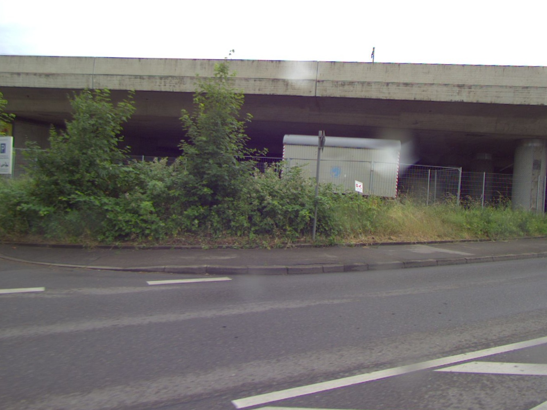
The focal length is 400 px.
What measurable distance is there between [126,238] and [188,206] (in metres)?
1.62

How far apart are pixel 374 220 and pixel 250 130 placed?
19.2 meters

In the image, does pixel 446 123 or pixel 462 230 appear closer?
pixel 462 230

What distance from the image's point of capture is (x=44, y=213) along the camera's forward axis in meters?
9.71

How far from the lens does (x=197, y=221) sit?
1016 cm

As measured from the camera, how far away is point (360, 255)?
9074 millimetres

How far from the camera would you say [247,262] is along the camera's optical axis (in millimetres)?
7779

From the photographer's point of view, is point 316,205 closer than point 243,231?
No

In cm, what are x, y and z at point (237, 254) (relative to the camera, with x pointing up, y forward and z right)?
(-100, 851, -77)

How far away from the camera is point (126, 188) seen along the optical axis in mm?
10605

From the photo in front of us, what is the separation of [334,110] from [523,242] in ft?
41.9

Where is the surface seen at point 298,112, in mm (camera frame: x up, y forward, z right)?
(5133, 23286, 1434)

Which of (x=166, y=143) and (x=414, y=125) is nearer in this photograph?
(x=414, y=125)

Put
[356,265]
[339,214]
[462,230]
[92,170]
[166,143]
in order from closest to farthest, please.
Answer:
[356,265]
[92,170]
[339,214]
[462,230]
[166,143]

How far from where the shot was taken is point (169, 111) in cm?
2430

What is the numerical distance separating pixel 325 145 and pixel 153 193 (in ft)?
31.5

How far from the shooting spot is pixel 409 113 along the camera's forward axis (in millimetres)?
22433

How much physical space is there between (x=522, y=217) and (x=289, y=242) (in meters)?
10.3

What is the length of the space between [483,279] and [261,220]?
16.6 feet

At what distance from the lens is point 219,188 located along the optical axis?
10.5 metres

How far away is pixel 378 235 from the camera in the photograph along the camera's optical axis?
11.5 meters

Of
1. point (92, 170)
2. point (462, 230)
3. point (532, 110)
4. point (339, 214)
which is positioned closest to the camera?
point (92, 170)

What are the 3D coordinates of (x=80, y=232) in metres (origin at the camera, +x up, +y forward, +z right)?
(-0.63, 9.57, -4.63)
